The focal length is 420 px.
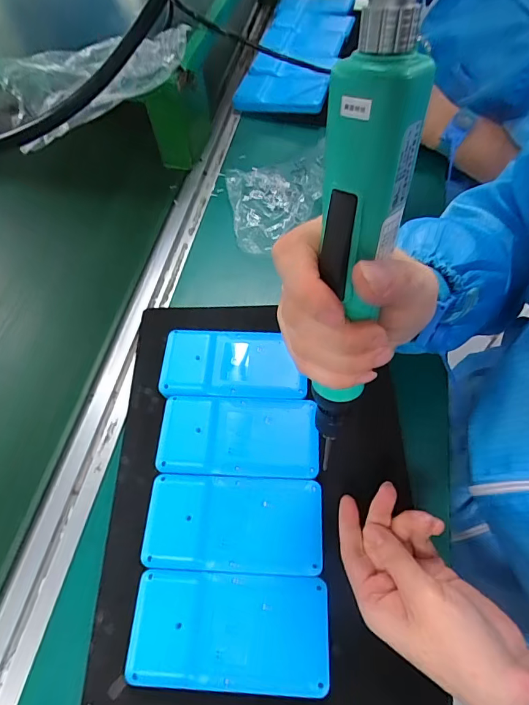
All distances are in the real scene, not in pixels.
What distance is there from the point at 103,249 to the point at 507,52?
1.943 feet

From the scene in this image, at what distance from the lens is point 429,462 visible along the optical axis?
0.377 meters

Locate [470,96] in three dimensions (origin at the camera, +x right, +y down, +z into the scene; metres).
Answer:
(0.252, -0.313, 0.520)

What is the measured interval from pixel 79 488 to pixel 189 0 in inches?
34.14

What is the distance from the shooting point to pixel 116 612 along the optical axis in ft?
1.049

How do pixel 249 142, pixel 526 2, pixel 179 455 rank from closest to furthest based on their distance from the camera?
pixel 179 455 < pixel 526 2 < pixel 249 142

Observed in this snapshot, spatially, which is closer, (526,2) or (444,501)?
(444,501)

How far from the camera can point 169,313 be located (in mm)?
457

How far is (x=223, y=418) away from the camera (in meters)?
0.377

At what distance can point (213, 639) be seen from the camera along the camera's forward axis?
0.965ft

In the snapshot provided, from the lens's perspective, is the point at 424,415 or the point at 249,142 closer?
the point at 424,415

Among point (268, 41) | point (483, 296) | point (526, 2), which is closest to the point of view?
point (483, 296)

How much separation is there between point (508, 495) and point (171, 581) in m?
0.246

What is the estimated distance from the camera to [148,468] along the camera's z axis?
1.220 feet

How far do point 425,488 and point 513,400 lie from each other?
0.398ft

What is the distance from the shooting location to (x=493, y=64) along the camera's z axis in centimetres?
49.1

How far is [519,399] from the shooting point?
0.288m

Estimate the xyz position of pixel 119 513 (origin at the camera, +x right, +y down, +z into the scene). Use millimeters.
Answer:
(-122, 135, 357)

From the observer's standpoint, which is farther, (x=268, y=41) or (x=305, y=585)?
(x=268, y=41)

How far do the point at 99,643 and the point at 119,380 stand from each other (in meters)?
0.228

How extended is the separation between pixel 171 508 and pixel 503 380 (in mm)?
270

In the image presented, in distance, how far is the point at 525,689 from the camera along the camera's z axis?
8.99 inches

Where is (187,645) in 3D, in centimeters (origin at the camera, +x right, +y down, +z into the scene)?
(-5.3, 20.1, 29.1)
